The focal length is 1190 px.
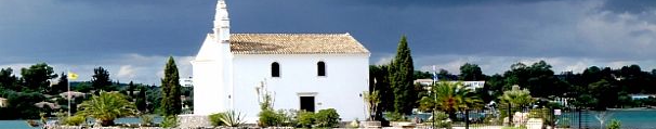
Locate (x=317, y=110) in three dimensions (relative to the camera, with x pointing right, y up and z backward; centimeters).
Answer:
(-46, -204, -5341)

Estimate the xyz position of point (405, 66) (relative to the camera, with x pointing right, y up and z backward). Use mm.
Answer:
(3516, -99, -54383)

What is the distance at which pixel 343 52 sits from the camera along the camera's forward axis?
53.4m

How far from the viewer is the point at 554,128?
138ft

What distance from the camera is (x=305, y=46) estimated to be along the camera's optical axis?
53630mm

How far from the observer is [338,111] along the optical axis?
2112 inches

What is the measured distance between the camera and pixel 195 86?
5630 cm

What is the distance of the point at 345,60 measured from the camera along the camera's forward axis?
176 feet

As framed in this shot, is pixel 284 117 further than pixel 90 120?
No

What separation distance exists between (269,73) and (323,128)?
4.39m

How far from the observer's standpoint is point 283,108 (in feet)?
173

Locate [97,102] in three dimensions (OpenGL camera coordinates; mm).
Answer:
(-10527, -1734, -54237)

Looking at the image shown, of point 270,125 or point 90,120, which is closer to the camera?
point 270,125

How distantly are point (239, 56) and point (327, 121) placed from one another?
197 inches

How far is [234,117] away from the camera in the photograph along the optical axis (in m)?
51.5

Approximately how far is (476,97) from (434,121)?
4.55 meters

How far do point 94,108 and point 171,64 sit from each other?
729 cm

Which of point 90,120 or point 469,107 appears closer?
point 469,107

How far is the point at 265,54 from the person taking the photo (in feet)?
172

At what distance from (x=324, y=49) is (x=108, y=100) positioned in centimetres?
1012

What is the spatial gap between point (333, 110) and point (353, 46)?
421 centimetres
